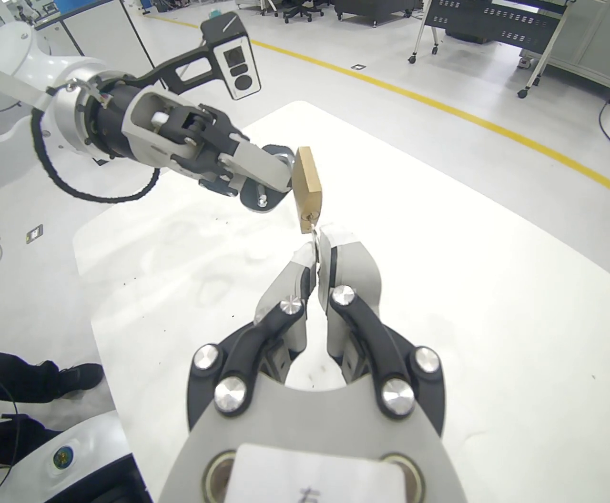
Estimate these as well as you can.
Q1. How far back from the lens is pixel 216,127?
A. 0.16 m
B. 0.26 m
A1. A. 0.16 m

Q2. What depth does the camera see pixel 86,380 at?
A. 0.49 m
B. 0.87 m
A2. B. 0.87 m

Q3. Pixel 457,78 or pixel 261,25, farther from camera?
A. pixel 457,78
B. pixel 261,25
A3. B. pixel 261,25

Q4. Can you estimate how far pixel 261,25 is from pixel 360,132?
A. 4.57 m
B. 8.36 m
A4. A. 4.57 m

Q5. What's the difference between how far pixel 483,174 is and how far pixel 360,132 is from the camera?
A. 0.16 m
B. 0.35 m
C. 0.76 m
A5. C. 0.76 m

